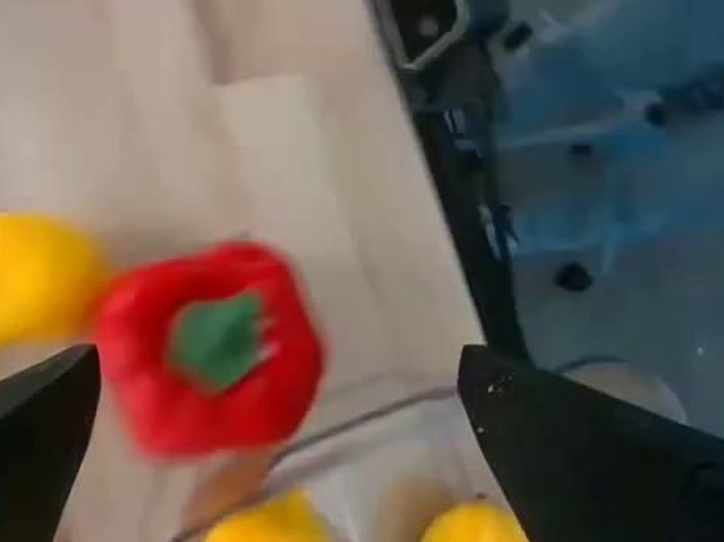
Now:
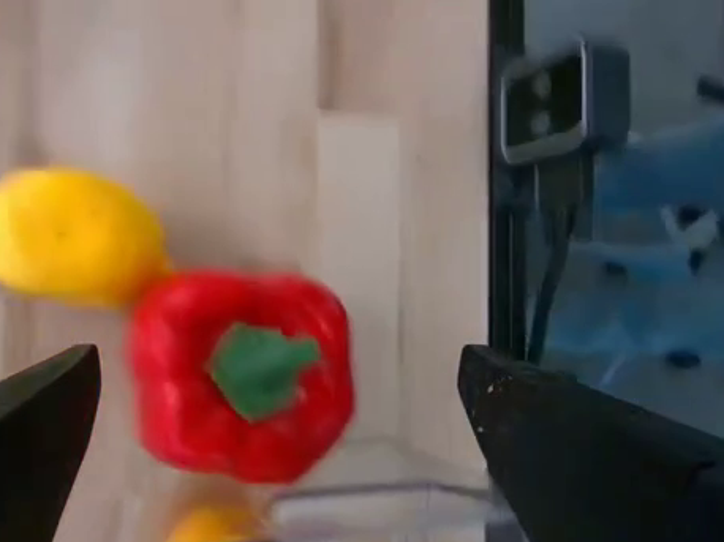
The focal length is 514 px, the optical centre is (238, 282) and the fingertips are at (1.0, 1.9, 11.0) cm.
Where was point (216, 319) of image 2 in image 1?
[162, 309]
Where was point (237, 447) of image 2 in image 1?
[220, 419]
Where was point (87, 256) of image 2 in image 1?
[29, 292]
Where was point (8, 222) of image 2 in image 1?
out of view
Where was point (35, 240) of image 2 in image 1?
out of view
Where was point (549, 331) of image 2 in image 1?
[517, 236]
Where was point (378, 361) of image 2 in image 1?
[349, 301]
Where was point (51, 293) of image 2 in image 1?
[4, 336]
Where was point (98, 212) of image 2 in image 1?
[27, 248]
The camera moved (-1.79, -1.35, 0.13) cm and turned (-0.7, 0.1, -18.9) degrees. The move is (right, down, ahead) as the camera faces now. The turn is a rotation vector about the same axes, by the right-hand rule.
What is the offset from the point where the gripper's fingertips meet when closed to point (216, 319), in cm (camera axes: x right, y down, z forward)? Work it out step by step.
Same point in image 1: (162, 309)
Lens distortion: small
With the camera's turn undone = (162, 309) rotated by (0.7, -0.1, 18.9) degrees = (157, 277)
Parallax in x = 157 − 216 = -59 px
Pixels from centre = 157 − 238 = -81 px
Depth = (focal length × move right − pixels from centre × move ahead) / parallax = (514 × (-1.79) − (-81) × 0.13) / (-59) = (-920.06 − (-10.53)) / (-59) = -909.53 / (-59) = 15.4 cm
Right of the camera = (x − centre x) × depth / focal length = (216 − 238) × 15.4 / 514 = -0.7 cm
Down from the camera = (y − centre y) × depth / focal length = (319 − 282) × 15.4 / 514 = 1.1 cm
Offset = (right, down, depth) − fingertips = (-0.7, 1.1, 15.4) − (1.0, 1.9, 11.0) = (-1.7, -0.8, 4.4) cm
Is that point where the fingertips would close? no
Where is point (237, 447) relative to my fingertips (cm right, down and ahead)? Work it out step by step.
Same point in image 1: (220, 419)
Lens distortion: small
With the camera's turn undone = (220, 419) rotated by (0.7, -0.1, 18.9) degrees = (177, 399)
Parallax in x = 177 − 237 = -60 px
Pixels from centre = 177 − 238 = -61 px
Depth = (focal length × move right − pixels from centre × move ahead) / parallax = (514 × (-1.79) − (-61) × 0.13) / (-60) = (-920.06 − (-7.93)) / (-60) = -912.13 / (-60) = 15.2 cm
Right of the camera = (x − centre x) × depth / focal length = (237 − 238) × 15.2 / 514 = 0.0 cm
Down from the camera = (y − centre y) × depth / focal length = (447 − 282) × 15.2 / 514 = 4.9 cm
Offset = (right, down, depth) − fingertips = (0.0, 4.9, 15.2) − (1.0, 1.9, 11.0) = (-1.0, 3.0, 4.2) cm
Is that point where the fingertips would close? no
